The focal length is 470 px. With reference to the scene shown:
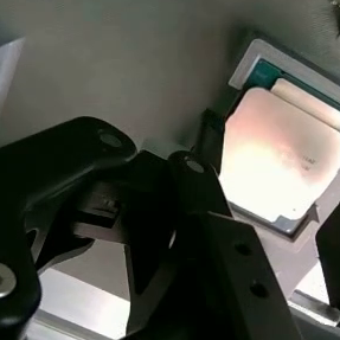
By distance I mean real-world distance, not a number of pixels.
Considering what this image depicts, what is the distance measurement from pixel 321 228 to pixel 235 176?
0.04 meters

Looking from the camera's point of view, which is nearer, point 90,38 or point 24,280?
point 24,280

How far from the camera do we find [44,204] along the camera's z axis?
9.5 centimetres

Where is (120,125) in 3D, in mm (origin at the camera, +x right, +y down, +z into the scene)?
(-18, -16, 181)

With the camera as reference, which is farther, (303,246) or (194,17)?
(303,246)

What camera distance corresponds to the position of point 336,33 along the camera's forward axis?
0.504ft

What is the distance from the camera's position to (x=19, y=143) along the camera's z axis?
105 millimetres

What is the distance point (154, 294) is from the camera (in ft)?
0.33

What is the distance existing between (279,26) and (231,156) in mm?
46

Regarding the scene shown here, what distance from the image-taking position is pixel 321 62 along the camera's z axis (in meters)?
0.16

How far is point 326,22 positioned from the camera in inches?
6.00

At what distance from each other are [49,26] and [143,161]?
7.2cm

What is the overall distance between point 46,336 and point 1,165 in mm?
181

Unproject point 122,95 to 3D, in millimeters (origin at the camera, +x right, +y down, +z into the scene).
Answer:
(-16, -27, 175)

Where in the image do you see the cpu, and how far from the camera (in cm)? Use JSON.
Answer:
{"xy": [282, 159], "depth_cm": 16.1}

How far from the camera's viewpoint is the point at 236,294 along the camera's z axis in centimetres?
7.7

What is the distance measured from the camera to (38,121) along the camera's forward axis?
0.18 m
